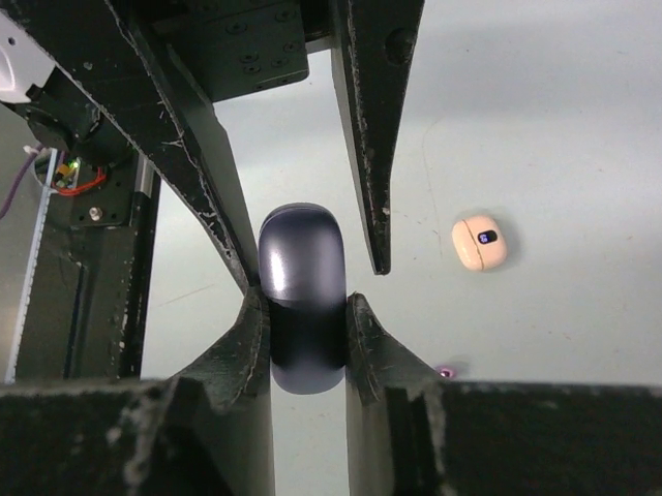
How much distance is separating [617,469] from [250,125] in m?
0.532

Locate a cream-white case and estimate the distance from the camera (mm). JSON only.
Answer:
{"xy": [480, 242], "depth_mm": 430}

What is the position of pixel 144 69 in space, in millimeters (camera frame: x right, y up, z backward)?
(-44, 42, -102)

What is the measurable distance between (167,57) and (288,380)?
0.094 m

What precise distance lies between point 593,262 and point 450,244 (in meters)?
0.136

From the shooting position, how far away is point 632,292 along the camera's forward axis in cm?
42.5

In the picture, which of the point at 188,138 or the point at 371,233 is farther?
the point at 371,233

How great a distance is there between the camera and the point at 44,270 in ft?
1.604

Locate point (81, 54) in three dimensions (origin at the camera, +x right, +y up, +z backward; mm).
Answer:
(-55, 43, -96)

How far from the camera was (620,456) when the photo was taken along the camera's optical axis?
3.2 centimetres

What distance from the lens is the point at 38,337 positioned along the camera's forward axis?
46.5 centimetres

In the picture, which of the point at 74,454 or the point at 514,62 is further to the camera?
the point at 514,62

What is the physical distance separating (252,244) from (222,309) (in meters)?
0.324

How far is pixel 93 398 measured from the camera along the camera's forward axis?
0.033m

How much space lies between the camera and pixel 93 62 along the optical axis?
0.322 ft

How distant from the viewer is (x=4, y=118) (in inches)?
22.18

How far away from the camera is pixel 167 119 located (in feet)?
0.371

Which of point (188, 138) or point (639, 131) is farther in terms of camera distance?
point (639, 131)
